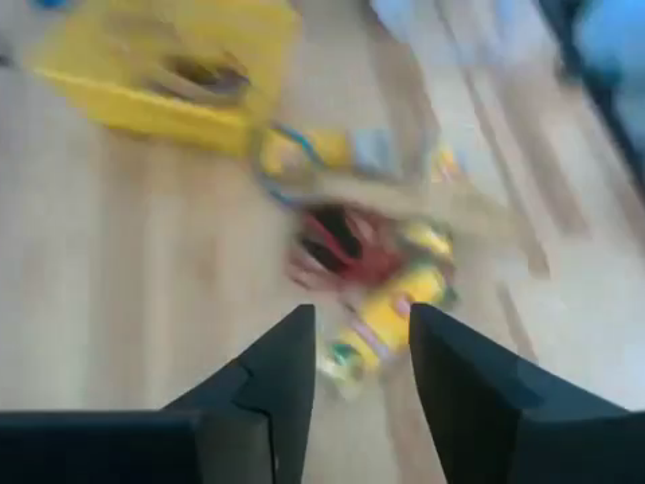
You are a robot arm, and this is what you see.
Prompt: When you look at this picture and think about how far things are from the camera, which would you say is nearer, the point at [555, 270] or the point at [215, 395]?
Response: The point at [215, 395]

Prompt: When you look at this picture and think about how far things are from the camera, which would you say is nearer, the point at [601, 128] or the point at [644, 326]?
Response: The point at [644, 326]

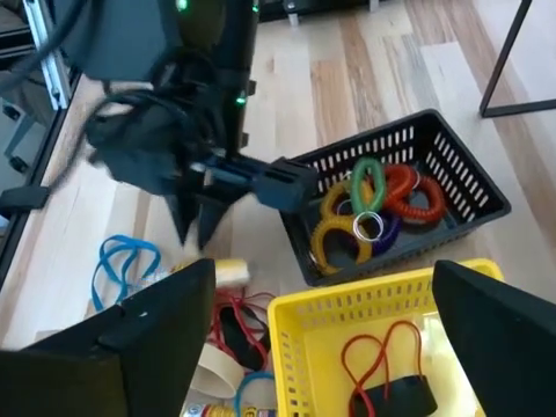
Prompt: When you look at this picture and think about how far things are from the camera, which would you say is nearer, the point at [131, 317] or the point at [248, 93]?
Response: The point at [131, 317]

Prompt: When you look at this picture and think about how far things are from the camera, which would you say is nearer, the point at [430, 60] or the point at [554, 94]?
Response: The point at [554, 94]

